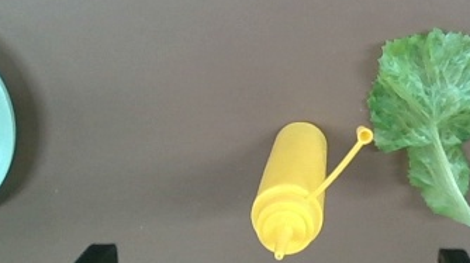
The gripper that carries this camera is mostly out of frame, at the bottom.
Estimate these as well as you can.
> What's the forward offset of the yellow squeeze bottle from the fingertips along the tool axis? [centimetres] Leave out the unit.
17.7
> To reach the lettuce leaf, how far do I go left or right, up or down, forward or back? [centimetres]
right: 11.2; up: 0.3; forward: 29.8
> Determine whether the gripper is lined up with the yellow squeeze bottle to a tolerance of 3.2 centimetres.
no
